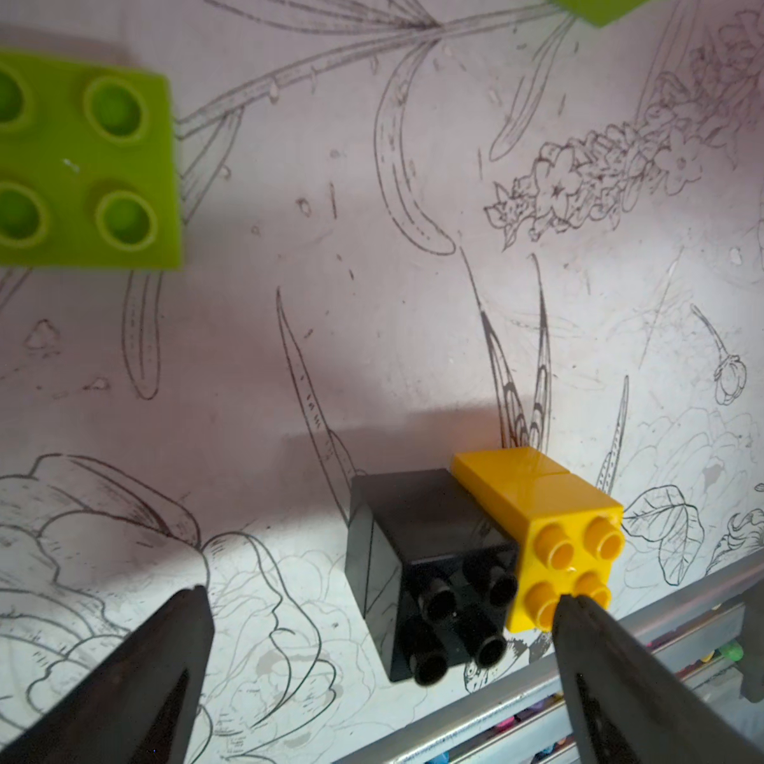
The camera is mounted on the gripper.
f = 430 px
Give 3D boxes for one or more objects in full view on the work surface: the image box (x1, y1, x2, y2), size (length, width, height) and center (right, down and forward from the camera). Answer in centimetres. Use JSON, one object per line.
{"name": "black toy block", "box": [345, 469, 518, 686], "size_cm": [3.3, 3.2, 4.4], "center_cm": [1.0, 4.5, 11.7]}

